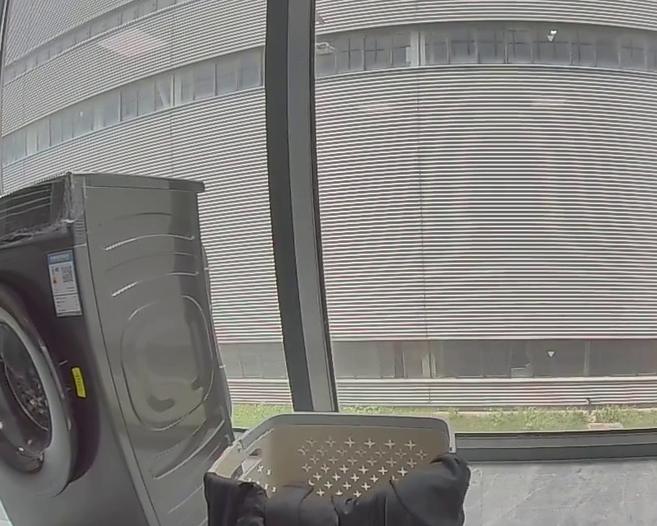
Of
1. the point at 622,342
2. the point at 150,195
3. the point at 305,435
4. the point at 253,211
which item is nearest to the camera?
the point at 305,435

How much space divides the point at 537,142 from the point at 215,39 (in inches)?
40.41

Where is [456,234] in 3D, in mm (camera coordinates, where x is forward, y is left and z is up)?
(1156, -347, 86)

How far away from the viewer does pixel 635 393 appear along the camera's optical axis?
1013 millimetres

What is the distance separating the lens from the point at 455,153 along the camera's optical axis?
1136 millimetres

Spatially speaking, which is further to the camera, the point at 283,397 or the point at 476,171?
the point at 283,397

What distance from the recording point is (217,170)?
1373 millimetres

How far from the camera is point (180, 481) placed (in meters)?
0.883

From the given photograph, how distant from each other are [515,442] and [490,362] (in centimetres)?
26.4

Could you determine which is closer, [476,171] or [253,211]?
[476,171]

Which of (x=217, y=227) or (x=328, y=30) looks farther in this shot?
(x=217, y=227)

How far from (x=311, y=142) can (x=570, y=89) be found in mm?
728

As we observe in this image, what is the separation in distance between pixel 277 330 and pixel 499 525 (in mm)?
862

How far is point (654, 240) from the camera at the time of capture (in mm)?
969

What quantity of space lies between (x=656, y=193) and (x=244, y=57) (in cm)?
126.7

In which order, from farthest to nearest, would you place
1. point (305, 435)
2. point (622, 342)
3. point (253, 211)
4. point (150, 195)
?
point (253, 211) > point (622, 342) > point (150, 195) > point (305, 435)

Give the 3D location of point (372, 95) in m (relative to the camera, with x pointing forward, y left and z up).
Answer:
(1.196, -0.103, 0.467)

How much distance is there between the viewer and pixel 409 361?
1.235 metres

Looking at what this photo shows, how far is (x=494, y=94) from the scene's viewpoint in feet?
3.563

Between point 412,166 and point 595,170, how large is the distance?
505 millimetres

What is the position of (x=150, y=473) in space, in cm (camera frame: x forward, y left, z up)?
(80.4, 38.1, -39.8)

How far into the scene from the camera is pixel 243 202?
1352 mm

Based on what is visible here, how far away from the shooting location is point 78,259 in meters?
0.732
